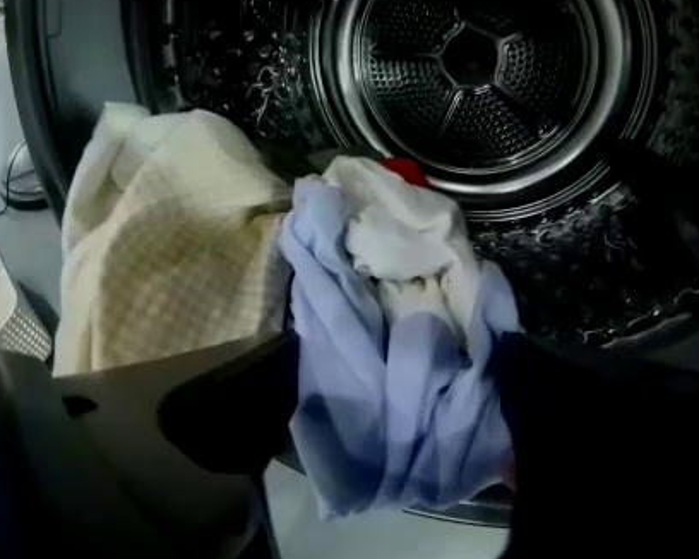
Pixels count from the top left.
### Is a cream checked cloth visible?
Yes

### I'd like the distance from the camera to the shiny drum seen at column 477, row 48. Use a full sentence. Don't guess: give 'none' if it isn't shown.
The distance from the camera to the shiny drum seen at column 477, row 48 is 27.0 cm.

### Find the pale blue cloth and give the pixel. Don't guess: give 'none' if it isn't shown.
column 358, row 316

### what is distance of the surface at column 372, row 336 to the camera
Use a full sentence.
The picture puts the surface at column 372, row 336 at a depth of 9.5 cm.

